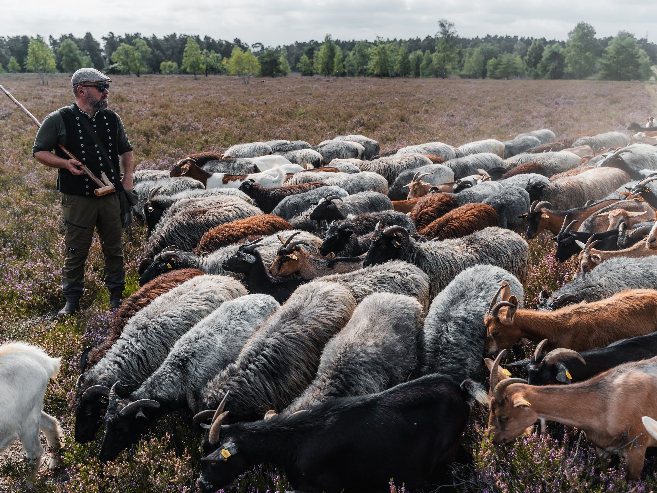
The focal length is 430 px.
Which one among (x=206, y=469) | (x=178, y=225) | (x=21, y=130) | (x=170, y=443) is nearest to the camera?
(x=206, y=469)

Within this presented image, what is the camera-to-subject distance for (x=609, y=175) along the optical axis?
409 inches

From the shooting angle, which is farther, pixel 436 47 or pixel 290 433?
pixel 436 47

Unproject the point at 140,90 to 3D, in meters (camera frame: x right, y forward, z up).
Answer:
(-16.22, 36.65, 13.51)

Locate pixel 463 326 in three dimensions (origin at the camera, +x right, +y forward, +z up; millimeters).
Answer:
(1433, 4576, -852)

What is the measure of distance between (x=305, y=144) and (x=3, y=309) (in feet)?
39.3

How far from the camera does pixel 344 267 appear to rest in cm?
650

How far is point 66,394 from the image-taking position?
186 inches

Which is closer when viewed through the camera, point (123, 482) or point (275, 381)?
point (123, 482)

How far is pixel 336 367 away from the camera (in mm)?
4108

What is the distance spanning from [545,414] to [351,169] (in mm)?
9937

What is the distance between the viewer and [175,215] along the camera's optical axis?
8.19 metres

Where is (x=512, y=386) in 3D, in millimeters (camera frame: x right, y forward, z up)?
(1403, 3307, -1072)

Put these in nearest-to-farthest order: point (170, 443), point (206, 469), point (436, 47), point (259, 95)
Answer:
point (206, 469), point (170, 443), point (259, 95), point (436, 47)

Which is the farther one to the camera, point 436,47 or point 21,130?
point 436,47

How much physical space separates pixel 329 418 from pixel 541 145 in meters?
15.0

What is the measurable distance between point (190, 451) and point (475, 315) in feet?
10.5

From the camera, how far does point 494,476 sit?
3168 mm

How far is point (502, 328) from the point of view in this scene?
14.4 feet

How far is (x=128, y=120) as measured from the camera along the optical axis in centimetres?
2142

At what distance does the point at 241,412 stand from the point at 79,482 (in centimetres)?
144

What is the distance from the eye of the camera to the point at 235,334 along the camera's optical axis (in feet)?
15.7

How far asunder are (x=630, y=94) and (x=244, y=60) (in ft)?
136
